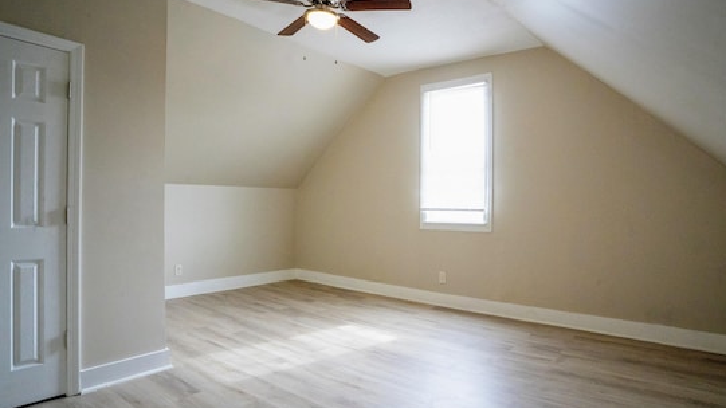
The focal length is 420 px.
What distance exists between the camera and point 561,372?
2.93 m

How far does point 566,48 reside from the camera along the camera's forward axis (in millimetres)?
3372

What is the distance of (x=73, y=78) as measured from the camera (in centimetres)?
267

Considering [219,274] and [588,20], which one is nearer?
[588,20]

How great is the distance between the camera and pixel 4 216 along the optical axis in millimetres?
2455

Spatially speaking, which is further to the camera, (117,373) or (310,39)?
(310,39)

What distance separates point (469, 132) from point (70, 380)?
13.9 ft

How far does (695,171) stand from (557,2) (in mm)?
2246

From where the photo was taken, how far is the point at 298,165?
6.44 metres

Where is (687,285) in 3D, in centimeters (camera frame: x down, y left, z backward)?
(70, -279, -345)

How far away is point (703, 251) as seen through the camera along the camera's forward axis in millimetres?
3392

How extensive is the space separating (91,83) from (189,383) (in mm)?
2009

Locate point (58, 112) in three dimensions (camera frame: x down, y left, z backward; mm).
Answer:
(-543, 1802, -2629)

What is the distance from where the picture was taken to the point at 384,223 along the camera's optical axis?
5.65m

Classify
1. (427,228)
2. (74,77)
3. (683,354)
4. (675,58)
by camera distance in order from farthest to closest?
(427,228)
(683,354)
(74,77)
(675,58)

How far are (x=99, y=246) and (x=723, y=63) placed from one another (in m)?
3.34

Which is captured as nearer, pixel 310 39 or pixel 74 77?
pixel 74 77

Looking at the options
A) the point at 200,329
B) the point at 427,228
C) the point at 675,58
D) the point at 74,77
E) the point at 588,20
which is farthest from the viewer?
the point at 427,228

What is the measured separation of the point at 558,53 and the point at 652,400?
3029mm

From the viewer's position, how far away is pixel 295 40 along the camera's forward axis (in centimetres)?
453

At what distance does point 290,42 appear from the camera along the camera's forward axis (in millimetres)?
4552

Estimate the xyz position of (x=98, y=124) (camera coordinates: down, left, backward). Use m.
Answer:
(-0.50, 1.66, -2.77)

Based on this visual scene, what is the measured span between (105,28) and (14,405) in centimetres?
230
